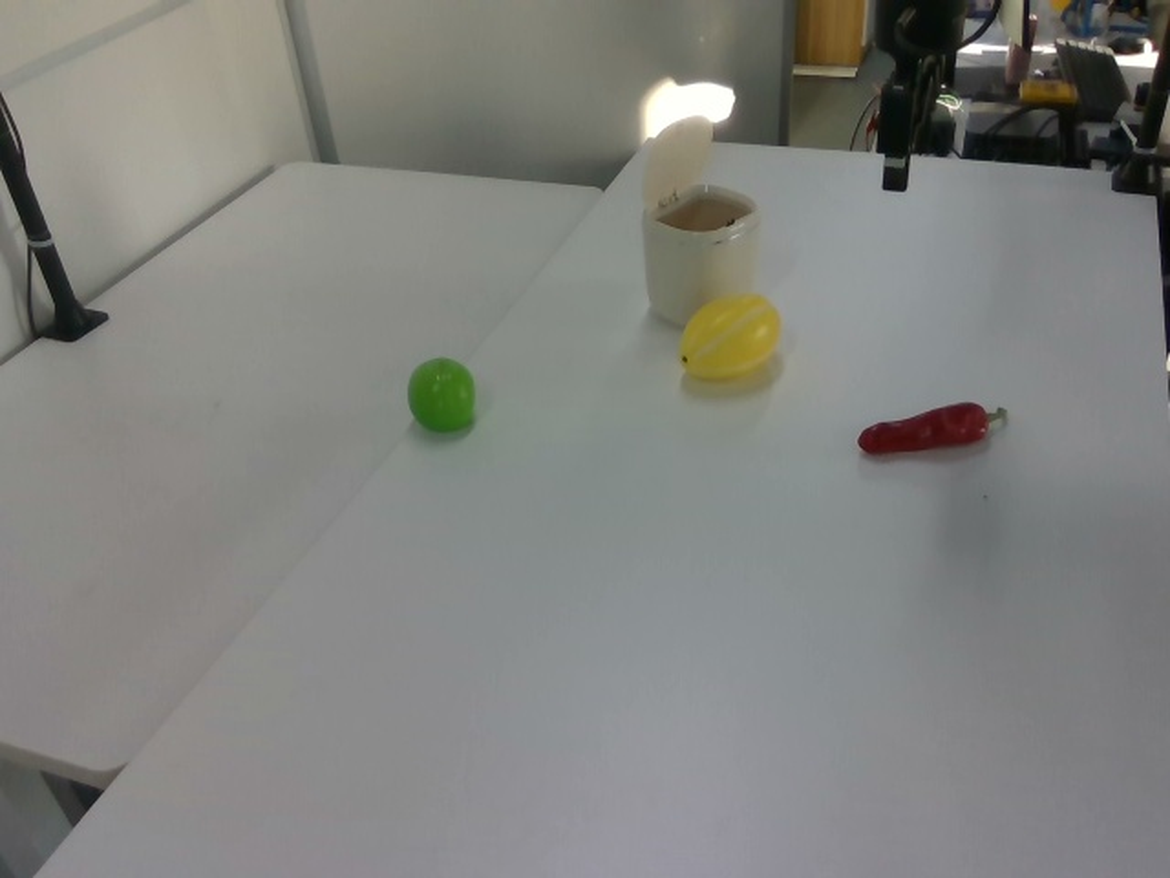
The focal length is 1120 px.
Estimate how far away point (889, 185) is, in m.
0.998
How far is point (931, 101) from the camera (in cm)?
102.1
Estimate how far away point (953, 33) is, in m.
0.926
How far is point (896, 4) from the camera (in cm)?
91.8
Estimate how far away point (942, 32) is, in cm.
92.2
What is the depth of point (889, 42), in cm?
94.1
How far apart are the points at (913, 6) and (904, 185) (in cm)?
15.1
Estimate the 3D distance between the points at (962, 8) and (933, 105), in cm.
11.9
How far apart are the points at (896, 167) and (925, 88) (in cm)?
6.9
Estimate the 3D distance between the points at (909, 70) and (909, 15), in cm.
4.5
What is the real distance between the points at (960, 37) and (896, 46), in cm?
5.4
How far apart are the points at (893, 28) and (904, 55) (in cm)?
2.4
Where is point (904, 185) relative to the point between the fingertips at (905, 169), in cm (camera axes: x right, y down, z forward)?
-1.3, 2.4, -3.8
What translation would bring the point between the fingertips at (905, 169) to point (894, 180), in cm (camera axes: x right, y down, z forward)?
-2.2, 2.0, -4.3
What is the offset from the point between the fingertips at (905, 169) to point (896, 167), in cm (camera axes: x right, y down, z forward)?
-2.3, 1.1, -5.3
